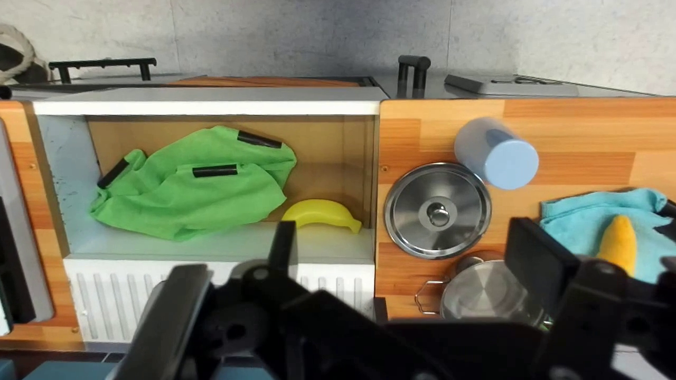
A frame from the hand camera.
Query: What does the green cloth at pixel 195,200 measure across?
Result: Approximately 0.113 metres.
Query: Could you tell me how far apart the green cloth at pixel 195,200 and the pot at pixel 483,287 really are?
Result: Approximately 0.324 metres.
Query: How much does the green cloth at pixel 195,200 measure along its longest side?
Result: Approximately 0.254 metres.
Query: i need the depth for the pot at pixel 483,287
Result: Approximately 0.370 metres.
